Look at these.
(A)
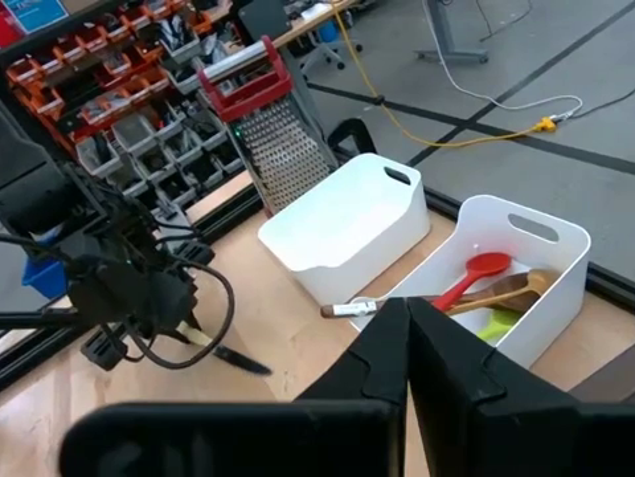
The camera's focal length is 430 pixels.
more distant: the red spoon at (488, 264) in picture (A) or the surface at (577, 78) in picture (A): The surface at (577, 78) in picture (A).
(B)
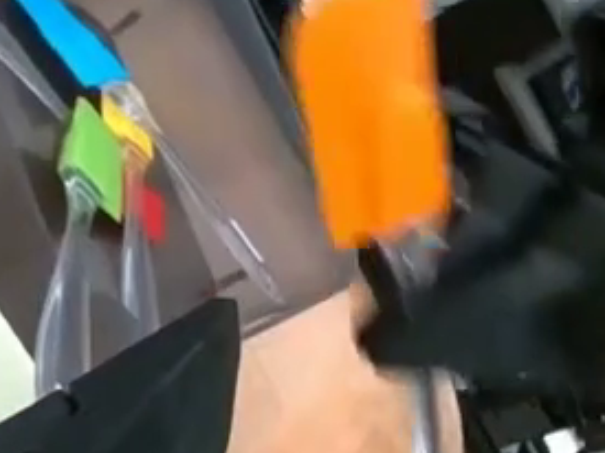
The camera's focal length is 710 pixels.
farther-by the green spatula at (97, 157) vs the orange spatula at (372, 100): 0.4 feet.
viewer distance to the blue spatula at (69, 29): 1.1 feet.
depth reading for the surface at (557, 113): 2.5 feet.
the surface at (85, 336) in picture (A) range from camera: 2.4 feet.
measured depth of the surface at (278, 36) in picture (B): 1.6 feet.
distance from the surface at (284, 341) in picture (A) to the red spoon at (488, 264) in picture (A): 0.8 feet.
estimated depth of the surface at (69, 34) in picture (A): 6.4 feet.
